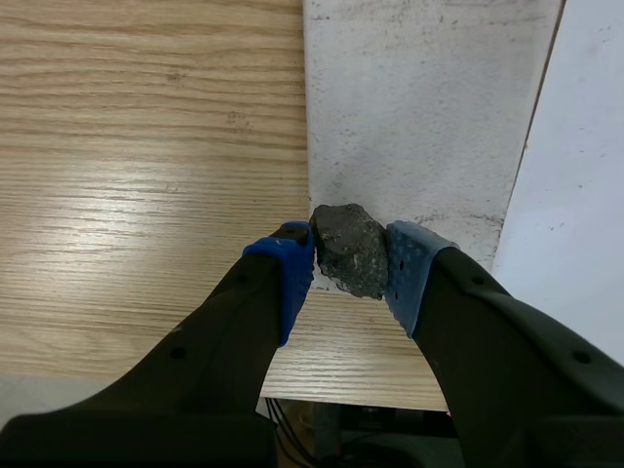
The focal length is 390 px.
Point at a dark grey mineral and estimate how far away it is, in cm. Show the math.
Pixel: (352, 251)
Opposite edges: (317, 253), (386, 250)
Size in pixels = sqrt((386 - 317)**2 + (253 - 250)**2) = 69 px
Actual size ~ 2.2 cm
Depth = focal length * actual size / size in pixels = 390 * 2.2 / 69 = 12.4 cm
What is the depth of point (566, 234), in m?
0.127
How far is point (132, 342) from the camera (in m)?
0.174
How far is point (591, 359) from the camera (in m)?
0.069
